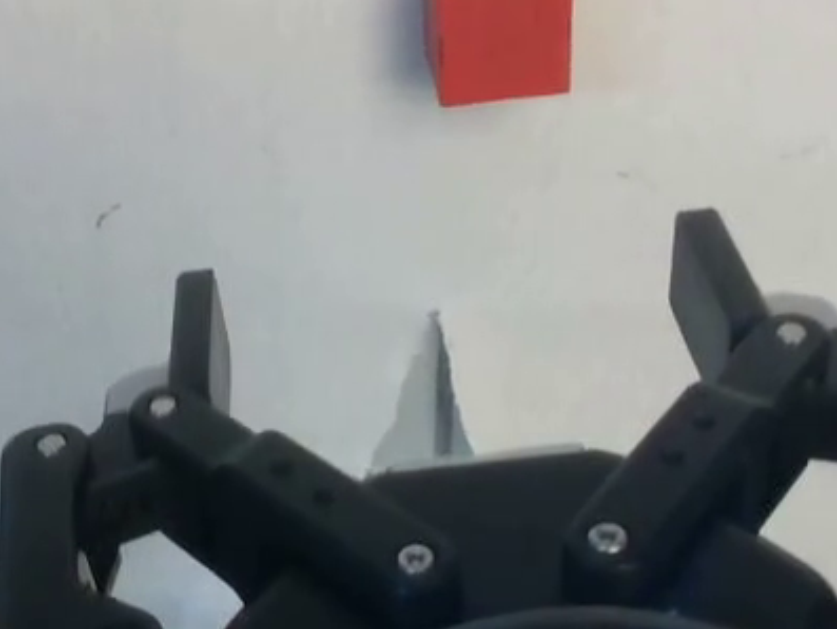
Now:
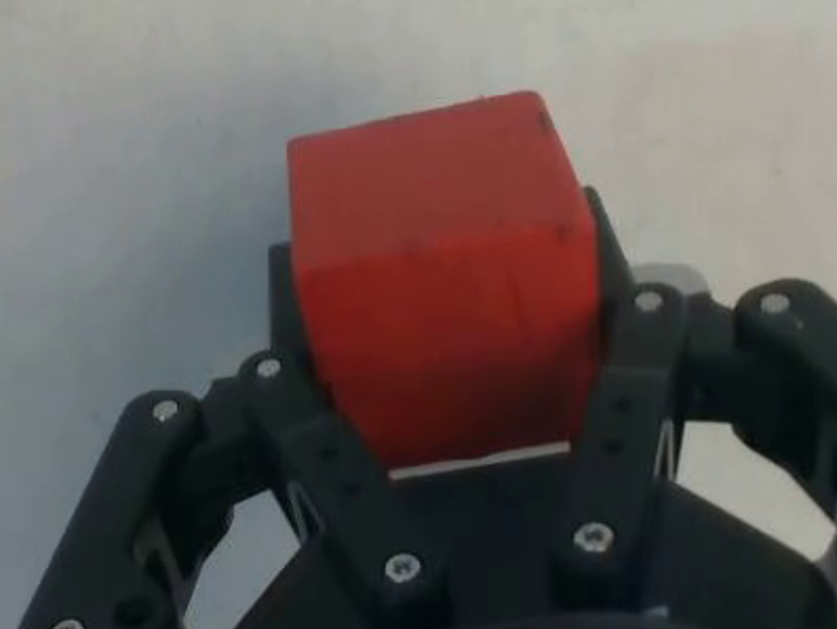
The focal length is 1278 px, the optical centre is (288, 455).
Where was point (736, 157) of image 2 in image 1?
[737, 3]
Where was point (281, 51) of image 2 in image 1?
out of view
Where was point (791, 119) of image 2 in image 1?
out of view
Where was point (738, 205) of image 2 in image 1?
[734, 39]
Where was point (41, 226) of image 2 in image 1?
out of view
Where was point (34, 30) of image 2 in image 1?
out of view
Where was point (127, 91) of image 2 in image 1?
out of view
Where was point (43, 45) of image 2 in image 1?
out of view
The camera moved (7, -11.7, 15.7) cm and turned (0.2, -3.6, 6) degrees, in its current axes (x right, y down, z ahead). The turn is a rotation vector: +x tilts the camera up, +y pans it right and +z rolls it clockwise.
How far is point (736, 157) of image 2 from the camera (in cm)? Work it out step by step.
Match in image 1: (737, 3)
Lens distortion: small
Corrected for the turn = (737, 3) rotated by (-0.2, 3.6, -6) degrees = (777, -52)
Parallax in y = -52 - 157 = -209 px
Pixels from centre = -52 - 455 = -507 px
Depth = (focal length * move down - pixels from centre * move ahead) / parallax = (1278 * (-11.7) - (-507) * 15.7) / (-209) = (-14952.6 - (-7959.9)) / (-209) = -6992.7 / (-209) = 33.5 cm
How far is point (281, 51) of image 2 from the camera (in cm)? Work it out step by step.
Match in image 1: out of view, so can't triangulate
Estimated depth ≈ 32.7 cm
